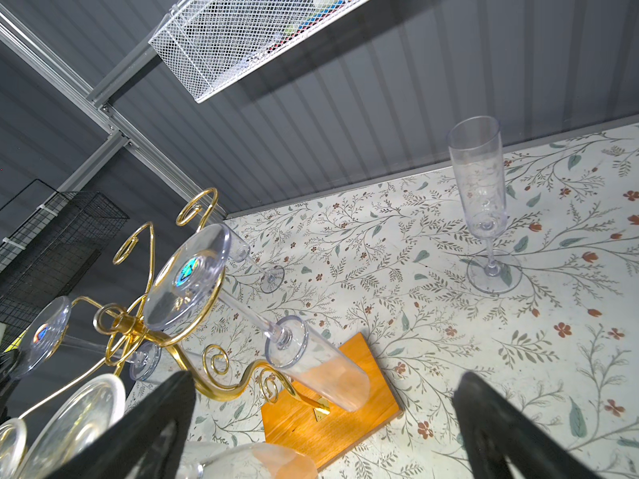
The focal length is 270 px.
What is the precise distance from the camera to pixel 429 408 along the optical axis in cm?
35.7

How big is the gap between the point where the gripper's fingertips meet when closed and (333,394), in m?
0.20

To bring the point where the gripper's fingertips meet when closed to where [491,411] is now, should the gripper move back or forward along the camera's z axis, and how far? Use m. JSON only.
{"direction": "back", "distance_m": 0.017}

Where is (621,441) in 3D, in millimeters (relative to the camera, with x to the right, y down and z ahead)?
(296, 184, 261)

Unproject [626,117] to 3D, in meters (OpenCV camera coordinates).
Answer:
(0.513, -0.190, 0.434)

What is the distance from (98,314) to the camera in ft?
0.69

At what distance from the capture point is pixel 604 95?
1.410ft

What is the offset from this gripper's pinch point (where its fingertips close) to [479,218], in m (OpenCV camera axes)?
(0.185, -0.072, 0.211)

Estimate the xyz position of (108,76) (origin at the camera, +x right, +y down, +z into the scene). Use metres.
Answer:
(-0.508, -0.369, 0.649)

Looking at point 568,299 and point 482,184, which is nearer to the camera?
point 482,184

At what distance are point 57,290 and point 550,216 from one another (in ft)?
2.96

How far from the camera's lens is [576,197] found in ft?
1.31

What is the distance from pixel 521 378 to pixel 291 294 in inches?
16.46

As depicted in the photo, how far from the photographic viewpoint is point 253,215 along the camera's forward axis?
0.89 meters

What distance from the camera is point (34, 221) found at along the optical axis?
616 millimetres

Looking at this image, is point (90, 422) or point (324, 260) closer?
point (90, 422)

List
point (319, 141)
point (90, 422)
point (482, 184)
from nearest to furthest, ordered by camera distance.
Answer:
point (90, 422) < point (482, 184) < point (319, 141)

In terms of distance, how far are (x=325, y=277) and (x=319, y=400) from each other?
8.79 inches

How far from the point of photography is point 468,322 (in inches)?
15.23

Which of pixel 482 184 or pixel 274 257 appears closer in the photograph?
pixel 482 184

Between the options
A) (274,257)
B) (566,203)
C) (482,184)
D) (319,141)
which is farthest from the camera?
(274,257)

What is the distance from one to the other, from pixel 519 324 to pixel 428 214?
0.778 ft

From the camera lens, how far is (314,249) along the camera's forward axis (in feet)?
2.12

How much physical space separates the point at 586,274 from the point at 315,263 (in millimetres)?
451

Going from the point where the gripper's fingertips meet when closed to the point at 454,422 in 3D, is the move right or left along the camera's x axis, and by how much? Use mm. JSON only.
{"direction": "right", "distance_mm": 167}

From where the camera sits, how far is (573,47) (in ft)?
1.29

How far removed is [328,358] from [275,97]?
20.99 inches
